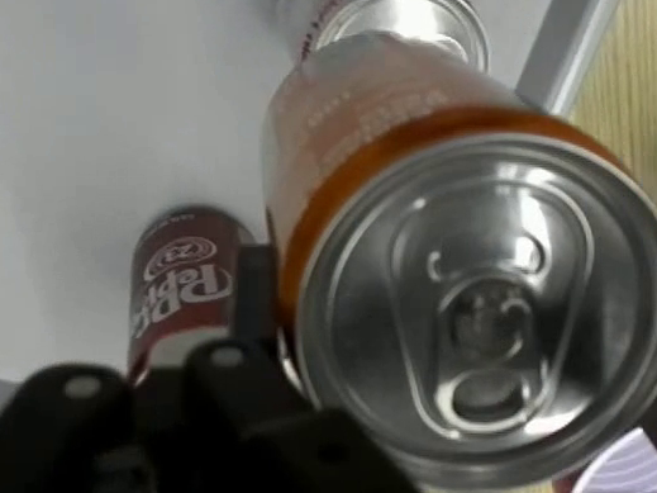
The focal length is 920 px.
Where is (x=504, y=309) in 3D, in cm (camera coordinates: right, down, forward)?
(2.6, 0.9, 14.0)

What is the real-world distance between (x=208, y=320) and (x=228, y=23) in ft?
0.40

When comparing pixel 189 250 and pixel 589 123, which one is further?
pixel 589 123

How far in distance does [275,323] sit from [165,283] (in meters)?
0.21

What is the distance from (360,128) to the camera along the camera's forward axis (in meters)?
0.15

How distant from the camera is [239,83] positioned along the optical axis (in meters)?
0.37

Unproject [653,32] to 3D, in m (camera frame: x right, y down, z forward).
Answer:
(0.136, -0.090, 0.394)

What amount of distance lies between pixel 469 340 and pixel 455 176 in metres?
0.03

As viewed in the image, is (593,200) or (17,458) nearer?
(17,458)

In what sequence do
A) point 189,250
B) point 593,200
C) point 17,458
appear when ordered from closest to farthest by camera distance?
point 17,458, point 593,200, point 189,250

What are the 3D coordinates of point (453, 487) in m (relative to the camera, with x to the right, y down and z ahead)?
(0.019, 0.037, 0.148)

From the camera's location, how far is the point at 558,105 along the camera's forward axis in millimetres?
383

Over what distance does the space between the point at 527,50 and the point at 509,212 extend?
26.7 cm

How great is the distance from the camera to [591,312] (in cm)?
14.1

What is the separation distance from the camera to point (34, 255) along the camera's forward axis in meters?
0.40

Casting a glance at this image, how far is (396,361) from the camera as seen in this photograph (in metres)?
0.14

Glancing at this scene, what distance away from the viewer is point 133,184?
0.39 meters

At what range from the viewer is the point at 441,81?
0.16 metres

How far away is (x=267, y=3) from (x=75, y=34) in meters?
0.08

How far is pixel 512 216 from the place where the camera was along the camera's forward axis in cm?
13.6

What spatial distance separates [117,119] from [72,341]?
110 mm

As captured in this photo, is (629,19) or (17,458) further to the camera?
(629,19)

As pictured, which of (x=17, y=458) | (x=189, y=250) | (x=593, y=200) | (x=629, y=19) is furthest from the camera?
(x=629, y=19)
